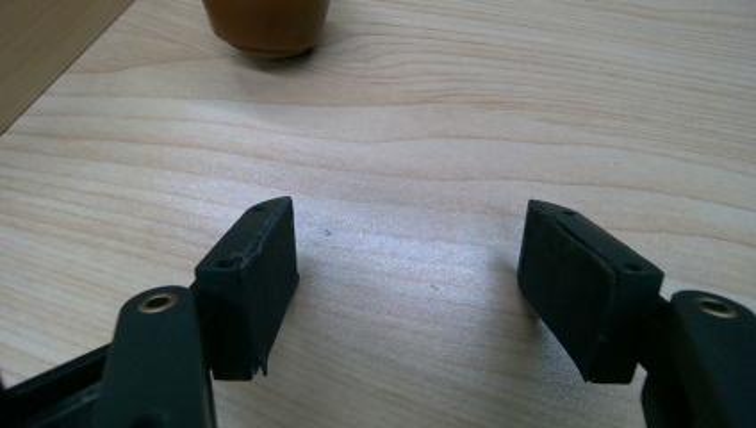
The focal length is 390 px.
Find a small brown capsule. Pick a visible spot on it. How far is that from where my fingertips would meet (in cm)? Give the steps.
Where the fingertips would meet: pixel (408, 236), depth ≈ 11.2 cm
Small brown capsule: pixel (264, 22), depth ≈ 12.2 cm
Ahead = object depth - fingertip depth = 12.2 - 11.2 = 1.0 cm
Right of the fingertips ≈ -4.4 cm
Down from the fingertips ≈ -6.7 cm
Distance = √(ahead² + right² + down²) = √(1.0² + (-4.4)² + (-6.7)²) = 8.1 cm
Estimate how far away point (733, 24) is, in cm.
16.1
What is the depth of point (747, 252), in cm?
11.1
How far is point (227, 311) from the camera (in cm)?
6.2
